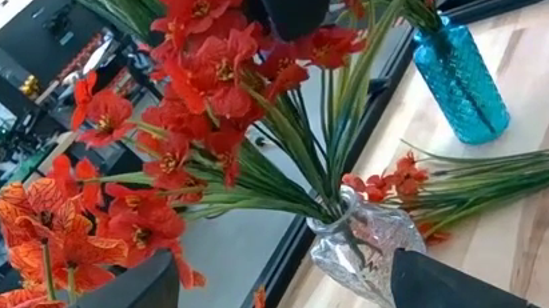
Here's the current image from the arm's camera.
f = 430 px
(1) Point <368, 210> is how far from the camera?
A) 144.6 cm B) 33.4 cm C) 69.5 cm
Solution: B
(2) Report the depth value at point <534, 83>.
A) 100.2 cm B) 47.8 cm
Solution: B
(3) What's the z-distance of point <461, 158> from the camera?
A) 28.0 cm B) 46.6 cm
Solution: B
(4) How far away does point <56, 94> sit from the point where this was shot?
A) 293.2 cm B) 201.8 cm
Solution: A
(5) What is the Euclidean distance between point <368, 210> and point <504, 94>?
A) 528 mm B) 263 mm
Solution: B
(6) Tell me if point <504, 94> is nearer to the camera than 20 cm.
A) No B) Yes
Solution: A
